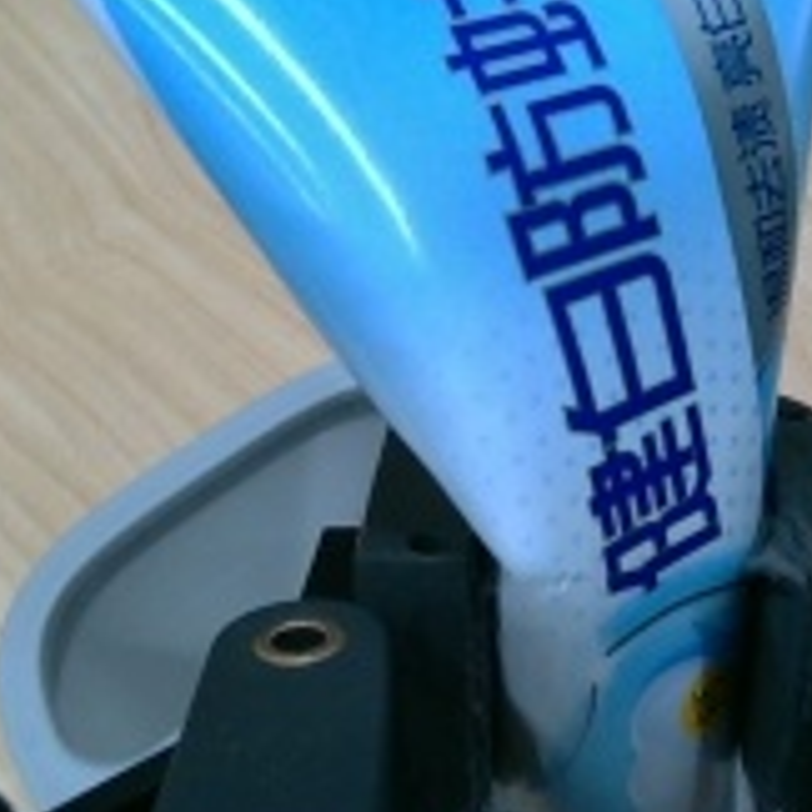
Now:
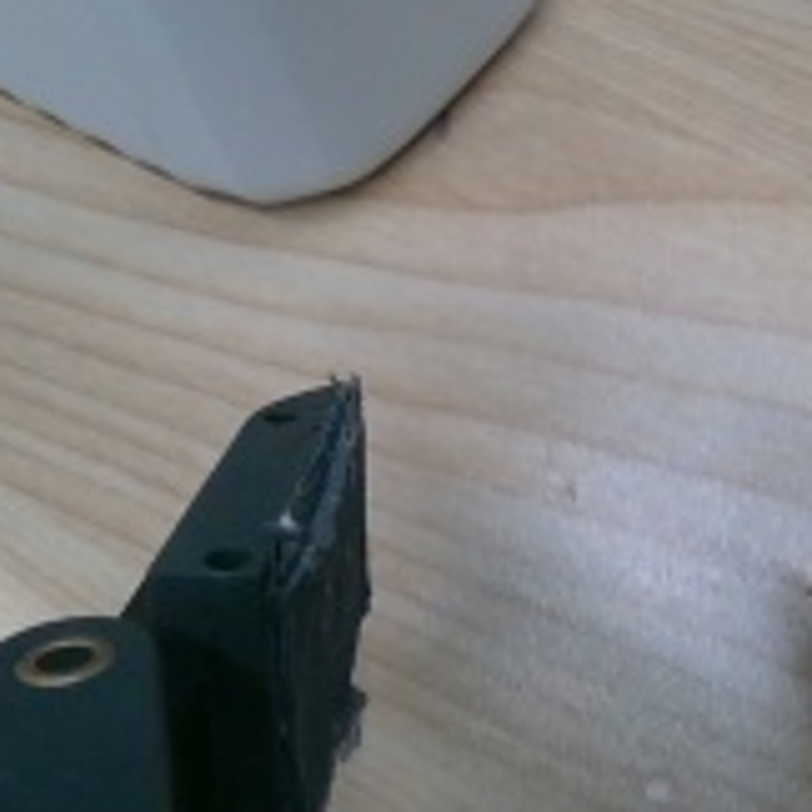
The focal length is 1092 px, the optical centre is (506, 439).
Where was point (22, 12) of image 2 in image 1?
out of view
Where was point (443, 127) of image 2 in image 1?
out of view
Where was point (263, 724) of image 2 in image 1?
on the gripper
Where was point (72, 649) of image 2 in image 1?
on the gripper
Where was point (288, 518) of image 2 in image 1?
on the gripper
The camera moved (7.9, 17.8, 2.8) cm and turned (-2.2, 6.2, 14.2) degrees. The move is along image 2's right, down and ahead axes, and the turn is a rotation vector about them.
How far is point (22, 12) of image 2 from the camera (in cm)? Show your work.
In image 1: out of view, so can't triangulate
Depth by eye ~ 13.6 cm
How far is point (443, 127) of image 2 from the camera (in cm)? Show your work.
In image 1: out of view, so can't triangulate
Depth by eye ~ 15.5 cm
